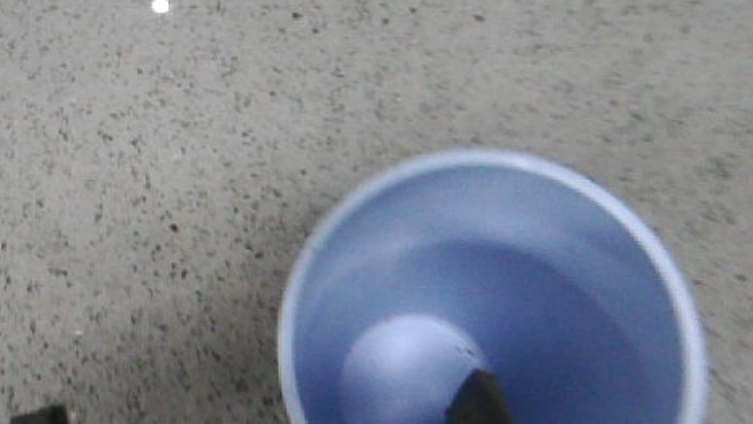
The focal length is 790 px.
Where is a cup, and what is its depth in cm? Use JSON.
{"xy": [493, 261], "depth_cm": 20.0}
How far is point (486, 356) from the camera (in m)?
0.25
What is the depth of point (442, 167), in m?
0.16
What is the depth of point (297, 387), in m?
0.15
